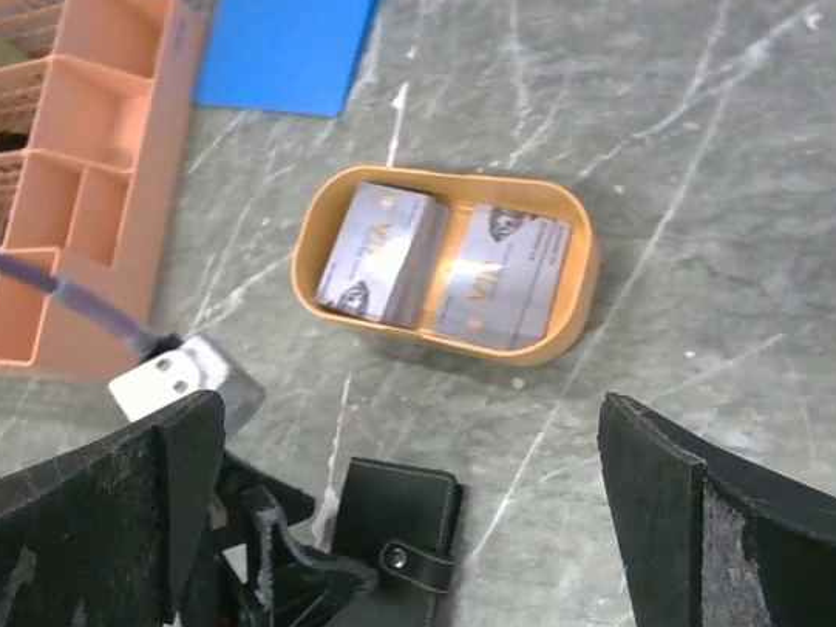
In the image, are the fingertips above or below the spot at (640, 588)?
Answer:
above
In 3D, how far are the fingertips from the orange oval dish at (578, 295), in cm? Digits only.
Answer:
22.4
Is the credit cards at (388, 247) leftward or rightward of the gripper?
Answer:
left
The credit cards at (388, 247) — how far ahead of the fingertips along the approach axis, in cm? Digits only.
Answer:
23.3
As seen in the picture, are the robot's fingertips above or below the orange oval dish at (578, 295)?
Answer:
below
